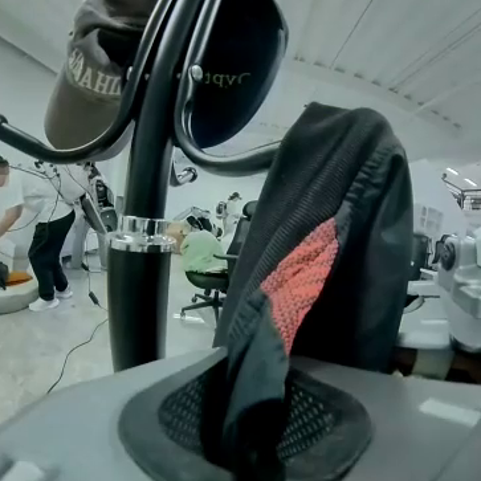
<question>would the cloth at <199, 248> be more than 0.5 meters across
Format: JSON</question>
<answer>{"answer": false}</answer>
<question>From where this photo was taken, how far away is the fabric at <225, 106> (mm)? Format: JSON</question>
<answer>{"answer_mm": 129}</answer>
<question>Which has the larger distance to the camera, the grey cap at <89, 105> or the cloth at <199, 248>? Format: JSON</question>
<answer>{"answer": "cloth"}</answer>
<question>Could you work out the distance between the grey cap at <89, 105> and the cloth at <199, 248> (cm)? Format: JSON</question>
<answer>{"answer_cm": 171.3}</answer>
